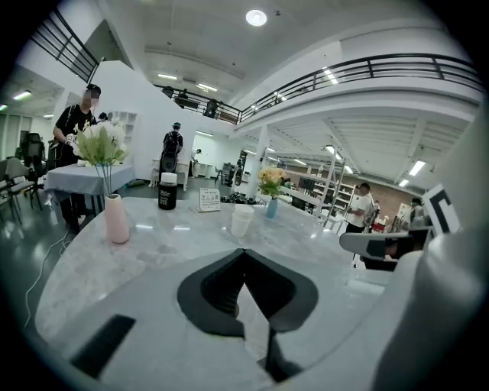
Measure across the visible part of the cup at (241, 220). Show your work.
Physical size ≈ 6.6 cm
Edges: (232, 217), (249, 223)
Apparent size = √((249 − 232)² + (223 − 217)²) = 18 px
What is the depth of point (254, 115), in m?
3.48
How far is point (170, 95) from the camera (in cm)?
326.4
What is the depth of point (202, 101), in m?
3.96
